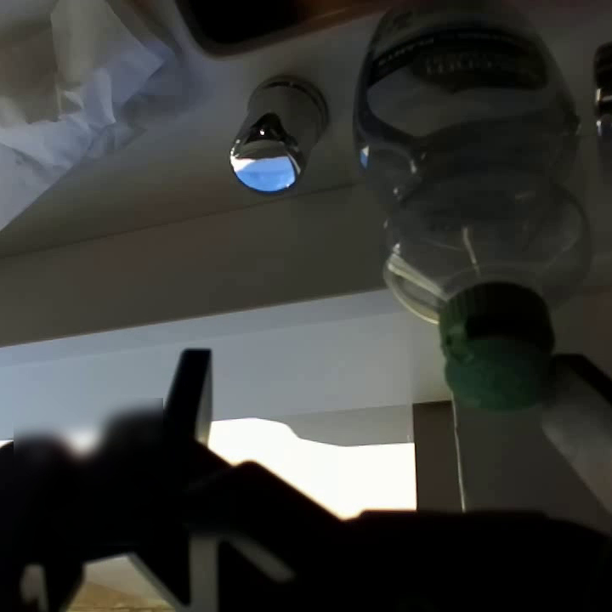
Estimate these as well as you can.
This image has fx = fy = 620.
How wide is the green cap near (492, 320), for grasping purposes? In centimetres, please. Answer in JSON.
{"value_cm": 2.8}
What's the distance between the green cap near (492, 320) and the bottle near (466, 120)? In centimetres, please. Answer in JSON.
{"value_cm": 8.6}
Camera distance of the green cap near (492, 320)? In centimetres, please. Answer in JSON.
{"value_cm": 16.3}
